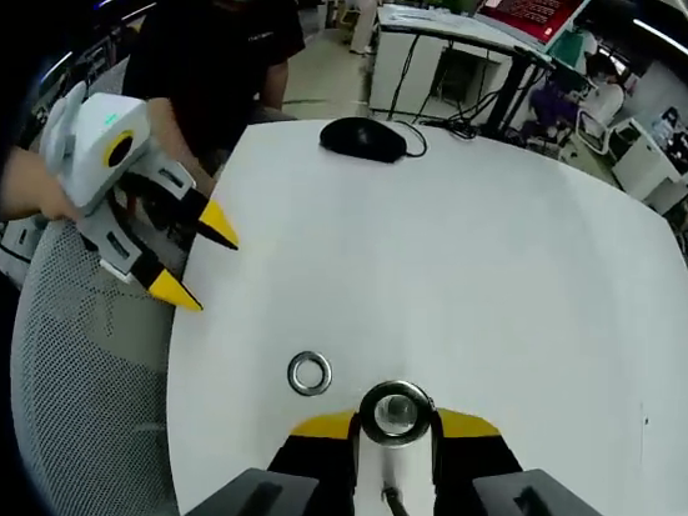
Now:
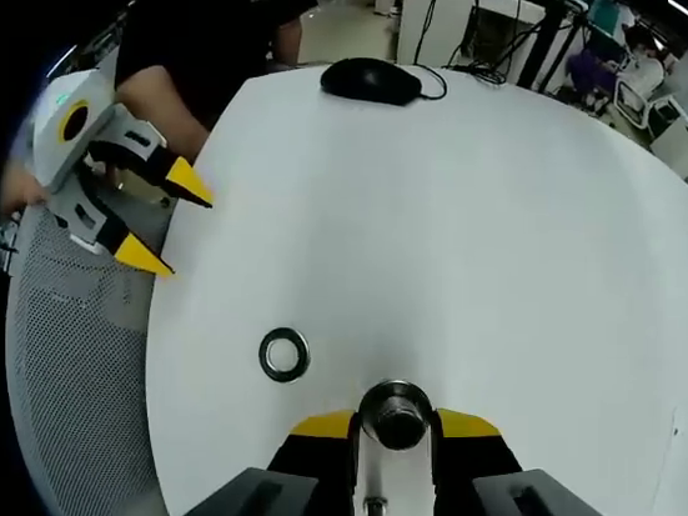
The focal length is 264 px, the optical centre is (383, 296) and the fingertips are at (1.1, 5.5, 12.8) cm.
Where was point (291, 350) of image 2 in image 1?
[316, 370]
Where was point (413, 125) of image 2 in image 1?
[401, 181]
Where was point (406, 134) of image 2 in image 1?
[396, 190]
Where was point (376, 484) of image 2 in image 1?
[391, 476]
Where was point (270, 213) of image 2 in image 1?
[287, 255]
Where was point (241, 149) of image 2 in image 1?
[254, 195]
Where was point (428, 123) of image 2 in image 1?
[413, 179]
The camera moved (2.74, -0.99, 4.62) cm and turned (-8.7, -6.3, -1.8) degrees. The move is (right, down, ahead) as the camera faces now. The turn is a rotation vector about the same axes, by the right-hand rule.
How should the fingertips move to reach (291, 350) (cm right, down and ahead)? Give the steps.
In image 1: (316, 370)
Lens distortion: small
Without the rotation = (316, 370) rotated by (8.7, 6.3, 1.8) degrees = (346, 326)
Disparity in x = 346 − 291 = 55 px
Pixels from centre = 346 − 383 = -37 px
Depth = (focal length × move right − pixels from centre × move ahead) / disparity = (264 × 2.74 − (-37) × 4.62) / 55 = (723.36 − (-170.94)) / 55 = 894.3 / 55 = 16.3 cm
Right of the camera ≈ -6.0 cm
Down from the camera ≈ 3.6 cm
Offset = (right, down, depth) − fingertips = (-6.0, 3.6, 16.3) − (1.1, 5.5, 12.8) = (-7.1, -1.9, 3.5) cm
Between the fingers? no
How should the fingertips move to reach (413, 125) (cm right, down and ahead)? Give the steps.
In image 1: (401, 181)
Lens distortion: too large to triangulate
Depth ≈ 21.5 cm
Right of the camera ≈ 3.0 cm
Down from the camera ≈ -16.5 cm
Offset = (right, down, depth) − fingertips = (3.0, -16.5, 21.5) − (1.1, 5.5, 12.8) = (1.9, -22.0, 8.7) cm
Between the fingers? no
